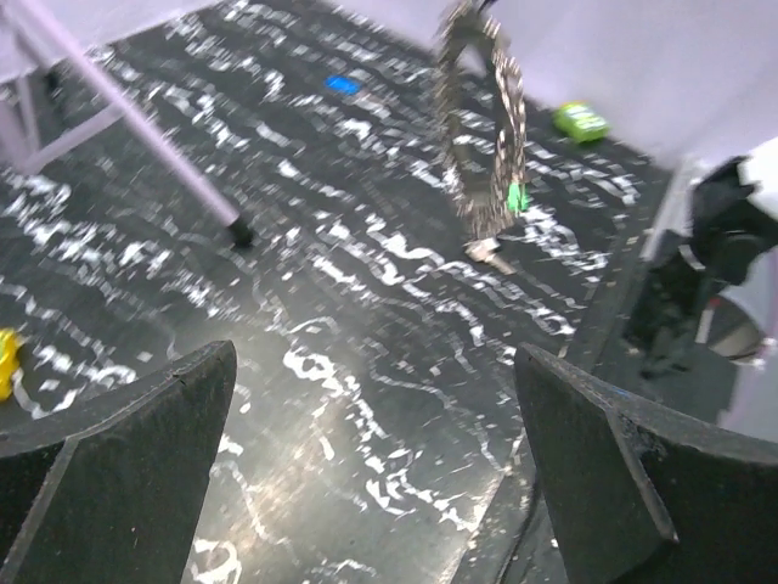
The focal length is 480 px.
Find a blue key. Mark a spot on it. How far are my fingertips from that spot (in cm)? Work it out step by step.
Where the fingertips would meet: at (374, 354), depth: about 14.9 cm
Blue key: at (342, 84), depth: about 67.1 cm
Ahead = object depth - fingertip depth = 67.1 - 14.9 = 52.2 cm
Right of the fingertips: about -5.2 cm
Down from the fingertips: about -31.7 cm
Distance = sqrt(ahead^2 + right^2 + down^2) = sqrt(52.2^2 + (-5.2)^2 + (-31.7)^2) = 61.3 cm
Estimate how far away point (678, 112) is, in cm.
66.2
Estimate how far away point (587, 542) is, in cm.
9.8
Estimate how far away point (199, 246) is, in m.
0.465
